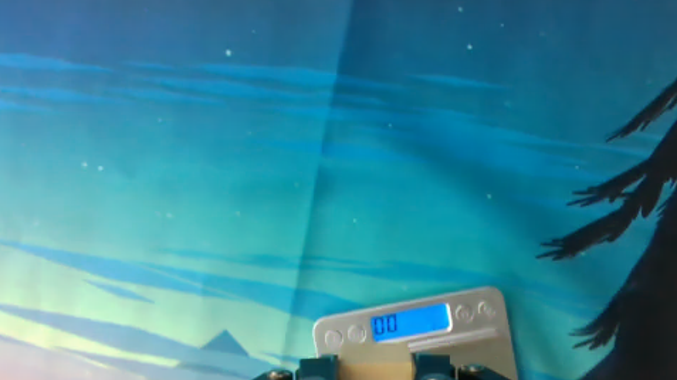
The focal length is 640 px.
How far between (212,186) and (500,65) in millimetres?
169

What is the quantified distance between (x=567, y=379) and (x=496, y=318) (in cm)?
5.8

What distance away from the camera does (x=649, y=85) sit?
1.132ft

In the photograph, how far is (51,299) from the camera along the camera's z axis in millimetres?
353

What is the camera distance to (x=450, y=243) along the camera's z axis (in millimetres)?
349

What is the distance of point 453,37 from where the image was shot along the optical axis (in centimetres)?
34.4

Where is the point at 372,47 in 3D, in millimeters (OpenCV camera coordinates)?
(18, -77, 345)

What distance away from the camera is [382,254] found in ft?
1.148

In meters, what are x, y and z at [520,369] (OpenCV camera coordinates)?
(0.101, 0.100, 0.352)

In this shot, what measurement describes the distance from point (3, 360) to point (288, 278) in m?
0.156

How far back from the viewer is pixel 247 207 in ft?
1.148

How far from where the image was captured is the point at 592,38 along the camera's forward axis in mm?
344

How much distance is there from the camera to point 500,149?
347mm

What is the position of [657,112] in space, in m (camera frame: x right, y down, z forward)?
(0.177, -0.043, 0.346)

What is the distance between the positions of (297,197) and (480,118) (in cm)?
10.9

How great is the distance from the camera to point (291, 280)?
0.352 meters

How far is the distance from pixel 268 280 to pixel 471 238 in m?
0.113

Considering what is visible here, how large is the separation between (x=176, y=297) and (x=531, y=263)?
0.194 meters
